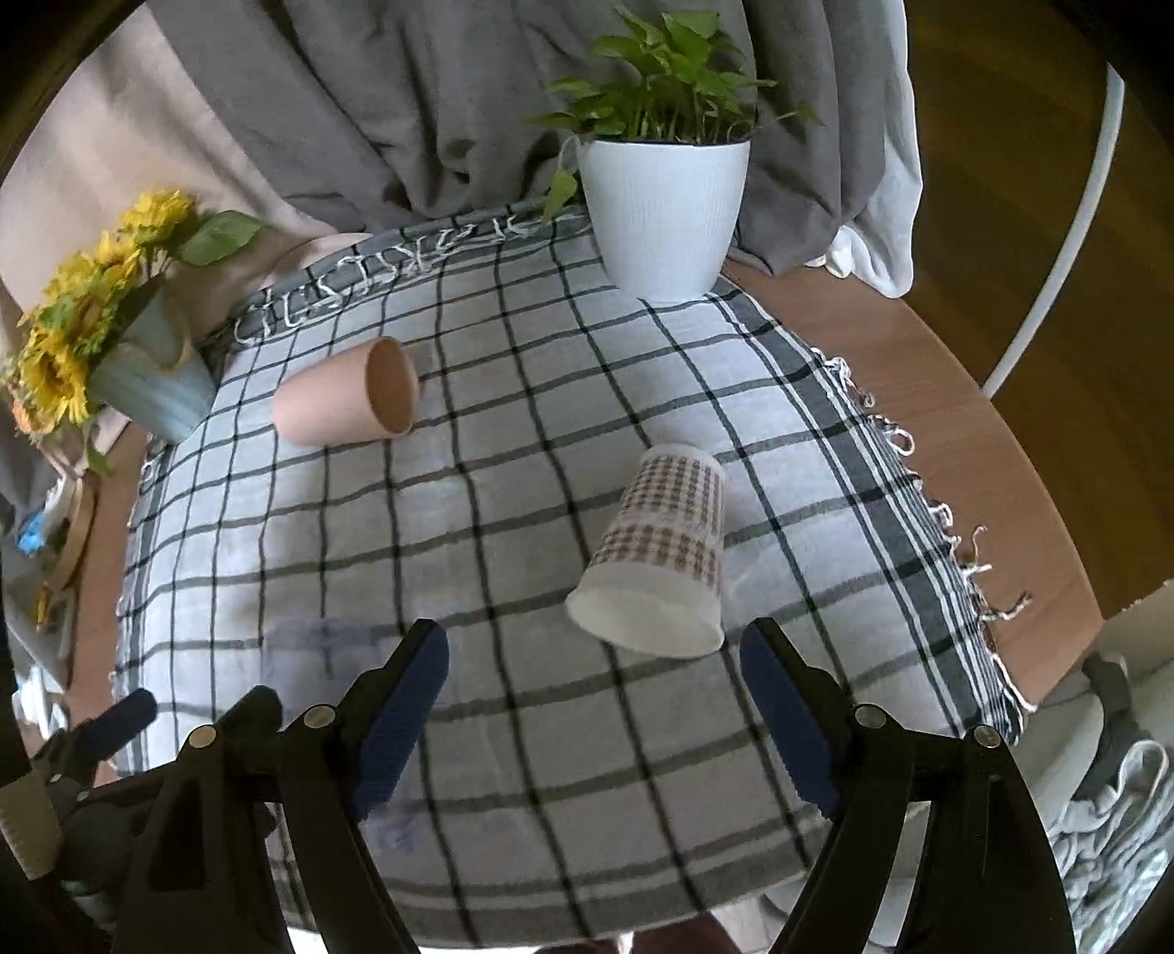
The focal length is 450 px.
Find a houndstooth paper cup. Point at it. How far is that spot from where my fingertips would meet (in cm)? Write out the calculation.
Where the fingertips would meet: at (597, 629), depth ≈ 12.9 cm
Houndstooth paper cup: at (650, 588), depth ≈ 17.7 cm
Forward = object depth − fingertip depth = 17.7 − 12.9 = 4.8 cm
Right of the fingertips ≈ 2.2 cm
Down from the fingertips ≈ -0.3 cm
Distance = √(forward² + right² + down²) = √(4.8² + 2.2² + (-0.3)²) = 5.3 cm
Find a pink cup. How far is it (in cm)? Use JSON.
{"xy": [360, 395], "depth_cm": 26.1}
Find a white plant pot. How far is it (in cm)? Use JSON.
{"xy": [662, 203], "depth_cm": 27.4}
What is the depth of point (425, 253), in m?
0.421
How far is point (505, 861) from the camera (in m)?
0.175
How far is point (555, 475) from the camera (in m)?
0.287
